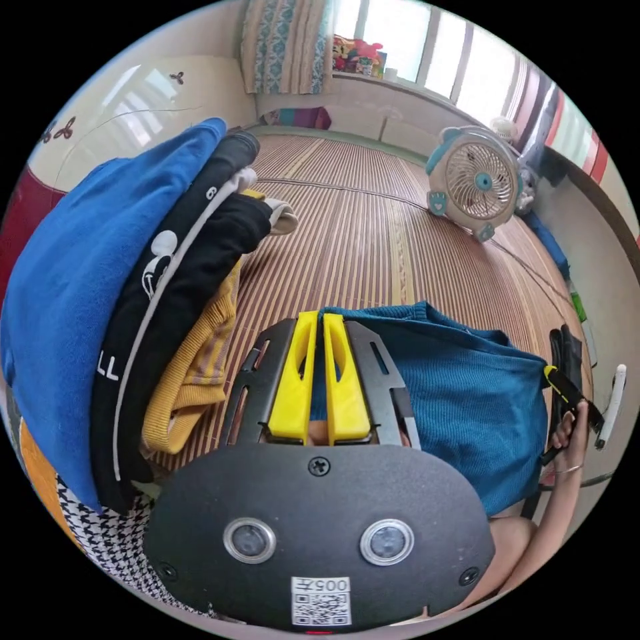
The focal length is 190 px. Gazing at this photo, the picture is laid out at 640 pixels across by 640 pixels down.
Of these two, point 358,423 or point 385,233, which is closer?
point 358,423

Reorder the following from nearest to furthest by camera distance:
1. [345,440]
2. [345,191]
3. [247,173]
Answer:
[345,440], [247,173], [345,191]

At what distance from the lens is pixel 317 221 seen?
14.05 inches

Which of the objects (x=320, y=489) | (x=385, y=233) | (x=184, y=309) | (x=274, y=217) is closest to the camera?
(x=320, y=489)

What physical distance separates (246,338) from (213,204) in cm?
16.7

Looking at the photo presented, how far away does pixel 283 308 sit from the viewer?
10.29 inches

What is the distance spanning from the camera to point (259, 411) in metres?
0.07

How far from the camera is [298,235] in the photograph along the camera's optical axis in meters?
0.33

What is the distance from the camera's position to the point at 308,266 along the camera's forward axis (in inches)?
11.72

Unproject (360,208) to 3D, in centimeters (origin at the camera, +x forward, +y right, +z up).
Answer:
(39.4, 9.1, 27.6)

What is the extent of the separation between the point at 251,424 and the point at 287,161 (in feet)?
2.61

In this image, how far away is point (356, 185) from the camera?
0.46 meters

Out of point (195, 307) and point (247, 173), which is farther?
point (247, 173)

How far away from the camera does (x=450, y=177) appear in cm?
33.9

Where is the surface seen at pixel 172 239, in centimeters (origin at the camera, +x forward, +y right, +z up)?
(9.5, -10.2, 5.8)

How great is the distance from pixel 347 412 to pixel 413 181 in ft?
2.76

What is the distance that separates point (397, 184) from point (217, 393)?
0.74 metres

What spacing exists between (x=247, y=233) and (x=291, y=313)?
13.5 centimetres

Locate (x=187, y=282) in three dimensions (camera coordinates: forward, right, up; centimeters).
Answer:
(11.3, -9.7, 3.0)

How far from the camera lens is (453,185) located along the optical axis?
1.157 ft

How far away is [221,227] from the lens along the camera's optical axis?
0.13 meters

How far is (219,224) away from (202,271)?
0.148 ft

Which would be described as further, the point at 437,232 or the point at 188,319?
the point at 437,232
